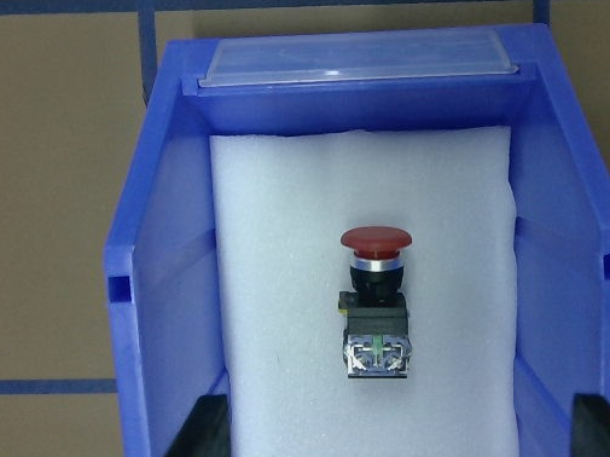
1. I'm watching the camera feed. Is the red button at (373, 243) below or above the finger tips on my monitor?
above
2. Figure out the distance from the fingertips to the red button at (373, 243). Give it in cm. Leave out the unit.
13
